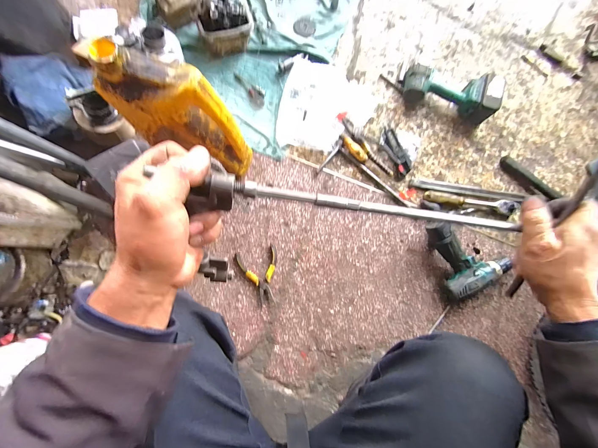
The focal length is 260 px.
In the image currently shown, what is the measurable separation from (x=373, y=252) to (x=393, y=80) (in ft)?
1.636

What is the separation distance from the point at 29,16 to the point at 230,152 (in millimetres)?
582

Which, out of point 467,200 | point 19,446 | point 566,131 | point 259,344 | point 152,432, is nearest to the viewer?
point 19,446

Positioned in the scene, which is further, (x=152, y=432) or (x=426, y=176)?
(x=426, y=176)

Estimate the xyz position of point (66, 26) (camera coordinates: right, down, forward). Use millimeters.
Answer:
(-609, -516, 681)

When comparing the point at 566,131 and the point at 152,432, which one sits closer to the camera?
the point at 152,432

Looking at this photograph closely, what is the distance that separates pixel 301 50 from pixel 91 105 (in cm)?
54.2

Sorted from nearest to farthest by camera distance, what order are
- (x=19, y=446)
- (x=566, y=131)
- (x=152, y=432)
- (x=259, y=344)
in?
(x=19, y=446), (x=152, y=432), (x=259, y=344), (x=566, y=131)

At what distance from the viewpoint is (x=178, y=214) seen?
0.598ft

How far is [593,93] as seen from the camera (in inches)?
31.24

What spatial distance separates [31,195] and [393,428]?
761mm

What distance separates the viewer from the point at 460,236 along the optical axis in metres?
0.699

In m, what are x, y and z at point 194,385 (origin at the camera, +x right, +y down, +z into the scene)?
(-0.111, 0.171, 0.275)

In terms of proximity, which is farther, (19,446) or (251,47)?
(251,47)

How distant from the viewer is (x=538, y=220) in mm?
270

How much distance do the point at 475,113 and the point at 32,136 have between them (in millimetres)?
1035

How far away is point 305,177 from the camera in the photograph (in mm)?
683

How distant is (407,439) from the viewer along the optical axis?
0.293 metres

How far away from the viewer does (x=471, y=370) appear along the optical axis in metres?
0.279

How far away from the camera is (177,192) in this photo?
18.0 centimetres

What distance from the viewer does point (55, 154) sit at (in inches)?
21.82

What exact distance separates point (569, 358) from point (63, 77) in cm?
104.4

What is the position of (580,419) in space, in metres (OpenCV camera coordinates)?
(0.266, 0.185, 0.246)
